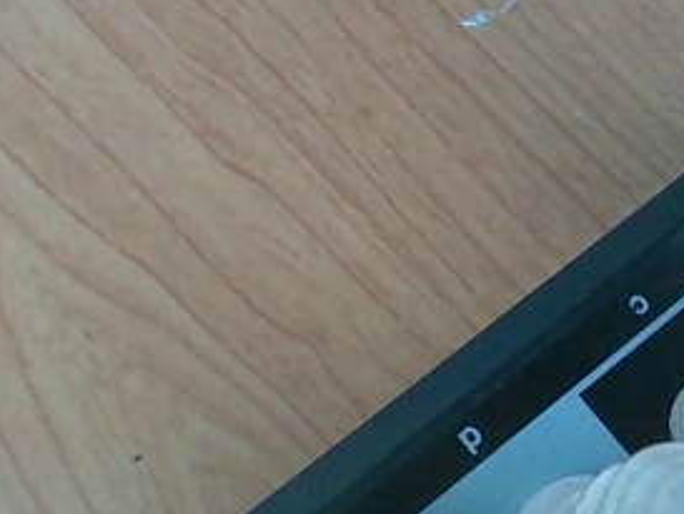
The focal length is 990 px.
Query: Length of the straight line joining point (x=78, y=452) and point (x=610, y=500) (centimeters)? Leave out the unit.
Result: 8.8
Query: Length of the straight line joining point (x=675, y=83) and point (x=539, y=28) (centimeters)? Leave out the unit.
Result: 2.6
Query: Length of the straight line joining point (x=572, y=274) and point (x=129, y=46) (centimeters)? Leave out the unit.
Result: 8.6
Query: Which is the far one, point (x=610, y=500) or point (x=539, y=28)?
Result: point (x=539, y=28)
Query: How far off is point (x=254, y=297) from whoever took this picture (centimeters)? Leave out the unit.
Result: 15.8
